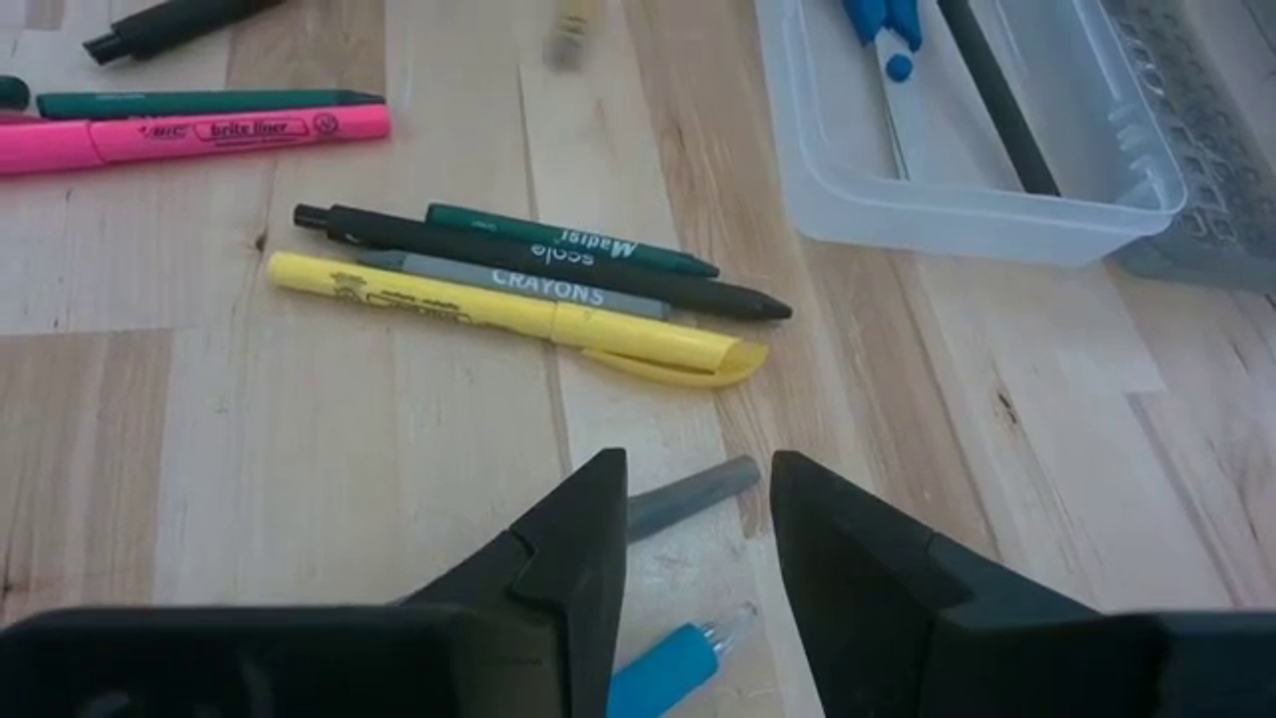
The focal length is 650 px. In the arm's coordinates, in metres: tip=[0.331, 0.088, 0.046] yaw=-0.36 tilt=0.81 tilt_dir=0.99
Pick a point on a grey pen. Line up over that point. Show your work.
Grey pen: at (684, 497)
Going straight down, the gripper lands at: (626, 536)
Error right in the image ≈ 0.015 m
Error up in the image ≈ 0.010 m
Image right, in the arm's axes = (cos(yaw), sin(yaw)) = (cos(-0.36), sin(-0.36)) = (0.936, -0.352)
Image up, in the arm's axes = (-sin(yaw), cos(yaw)) = (0.352, 0.936)
Move = error right × image right + error up × image up = 0.015 × (0.936, -0.352) + 0.010 × (0.352, 0.936) = (0.018, 0.004) m
New position = tip + move = (0.331, 0.088) + (0.018, 0.004) = (0.349, 0.092) m
Distance to move = √(0.018² + 0.004²) = 0.018 m
Lined up to begin with (within 0.02 m)? 0.018 < 0.02, so yes
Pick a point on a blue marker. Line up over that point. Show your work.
Blue marker: at (674, 663)
Going straight down, the gripper lands at: (626, 536)
Error right in the image ≈ 0.011 m
Error up in the image ≈ -0.029 m
Image right, in the arm's axes = (cos(yaw), sin(yaw)) = (cos(-0.36), sin(-0.36)) = (0.936, -0.352)
Image up, in the arm's axes = (-sin(yaw), cos(yaw)) = (0.352, 0.936)
Move = error right × image right + error up × image up = 0.011 × (0.936, -0.352) + (-0.029) × (0.352, 0.936) = (0.000, -0.031) m
New position = tip + move = (0.331, 0.088) + (0.000, -0.031) = (0.331, 0.057) m
Distance to move = √(0.000² + (-0.031)²) = 0.031 m
Lined up to begin with (within 0.02 m)? 0.031 ≥ 0.02, so no
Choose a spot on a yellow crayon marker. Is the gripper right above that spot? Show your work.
Yellow crayon marker: at (515, 318)
Going straight down, the gripper lands at: (626, 536)
Error right in the image ≈ -0.033 m
Error up in the image ≈ 0.056 m
Image right, in the arm's axes = (cos(yaw), sin(yaw)) = (cos(-0.36), sin(-0.36)) = (0.936, -0.352)
Image up, in the arm's axes = (-sin(yaw), cos(yaw)) = (0.352, 0.936)
Move = error right × image right + error up × image up = -0.033 × (0.936, -0.352) + 0.056 × (0.352, 0.936) = (-0.011, 0.064) m
New position = tip + move = (0.331, 0.088) + (-0.011, 0.064) = (0.320, 0.152) m
Distance to move = √((-0.011)² + 0.064²) = 0.065 m
Lined up (within 0.02 m)? 0.065 ≥ 0.02, so no
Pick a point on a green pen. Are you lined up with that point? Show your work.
Green pen: at (569, 240)
Going straight down, the gripper lands at: (626, 536)
Error right in the image ≈ -0.020 m
Error up in the image ≈ 0.083 m
Image right, in the arm's axes = (cos(yaw), sin(yaw)) = (cos(-0.36), sin(-0.36)) = (0.936, -0.352)
Image up, in the arm's axes = (-sin(yaw), cos(yaw)) = (0.352, 0.936)
Move = error right × image right + error up × image up = -0.020 × (0.936, -0.352) + 0.083 × (0.352, 0.936) = (0.010, 0.085) m
New position = tip + move = (0.331, 0.088) + (0.010, 0.085) = (0.341, 0.173) m
Distance to move = √(0.010² + 0.085²) = 0.086 m
Lined up (within 0.02 m)? 0.086 ≥ 0.02, so no
